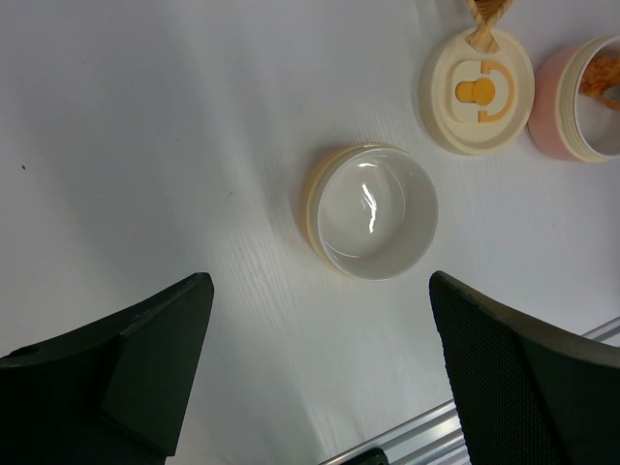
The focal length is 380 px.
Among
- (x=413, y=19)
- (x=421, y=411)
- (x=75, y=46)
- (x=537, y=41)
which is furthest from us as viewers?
(x=421, y=411)

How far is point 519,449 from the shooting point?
82 millimetres

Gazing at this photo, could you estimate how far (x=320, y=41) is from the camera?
1.047 feet

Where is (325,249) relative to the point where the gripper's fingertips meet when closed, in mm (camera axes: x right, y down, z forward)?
(8, -6, 147)

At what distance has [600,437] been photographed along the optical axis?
61 mm

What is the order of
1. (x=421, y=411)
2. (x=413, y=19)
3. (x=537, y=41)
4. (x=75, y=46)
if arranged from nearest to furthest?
(x=75, y=46) < (x=413, y=19) < (x=537, y=41) < (x=421, y=411)

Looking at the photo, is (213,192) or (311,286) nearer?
(213,192)

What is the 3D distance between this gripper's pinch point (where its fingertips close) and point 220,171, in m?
0.198

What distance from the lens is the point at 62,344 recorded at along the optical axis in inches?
3.14

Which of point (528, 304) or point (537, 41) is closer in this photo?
point (537, 41)

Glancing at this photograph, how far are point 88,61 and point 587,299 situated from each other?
576 mm

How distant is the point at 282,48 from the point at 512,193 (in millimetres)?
277

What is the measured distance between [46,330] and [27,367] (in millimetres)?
302

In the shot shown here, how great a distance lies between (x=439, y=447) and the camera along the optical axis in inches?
17.24

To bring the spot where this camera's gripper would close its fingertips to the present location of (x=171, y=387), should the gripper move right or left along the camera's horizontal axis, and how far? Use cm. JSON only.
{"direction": "left", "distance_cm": 4.3}

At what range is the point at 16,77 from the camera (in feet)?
0.875

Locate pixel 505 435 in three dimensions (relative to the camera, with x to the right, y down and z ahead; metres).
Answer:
(0.045, 0.048, 0.088)

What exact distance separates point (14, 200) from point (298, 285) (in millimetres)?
234

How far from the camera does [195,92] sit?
300mm

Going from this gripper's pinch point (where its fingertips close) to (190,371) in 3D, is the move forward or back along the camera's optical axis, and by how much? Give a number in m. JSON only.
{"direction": "back", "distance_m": 0.023}

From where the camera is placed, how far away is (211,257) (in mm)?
327

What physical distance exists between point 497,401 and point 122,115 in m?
0.305

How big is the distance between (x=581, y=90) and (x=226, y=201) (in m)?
0.366

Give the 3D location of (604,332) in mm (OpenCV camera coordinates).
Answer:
(373, 128, 480)

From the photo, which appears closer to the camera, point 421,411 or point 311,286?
point 311,286

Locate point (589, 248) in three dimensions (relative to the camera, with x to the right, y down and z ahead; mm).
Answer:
(327, 18, 446)

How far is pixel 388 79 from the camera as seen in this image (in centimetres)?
34.1
